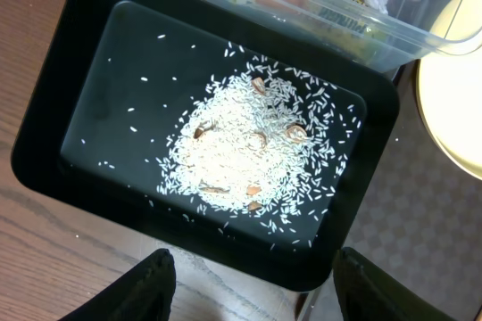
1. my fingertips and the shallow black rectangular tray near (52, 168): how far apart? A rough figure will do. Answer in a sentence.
From the fingertips, the distance to the shallow black rectangular tray comes to 24 cm.
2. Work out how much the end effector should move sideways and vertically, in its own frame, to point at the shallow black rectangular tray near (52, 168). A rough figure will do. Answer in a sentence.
The alignment correction needed for the shallow black rectangular tray near (52, 168) in the tool frame is 18 cm left and 5 cm down.
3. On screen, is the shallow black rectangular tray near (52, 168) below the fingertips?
No.
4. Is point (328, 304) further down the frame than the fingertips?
Yes.
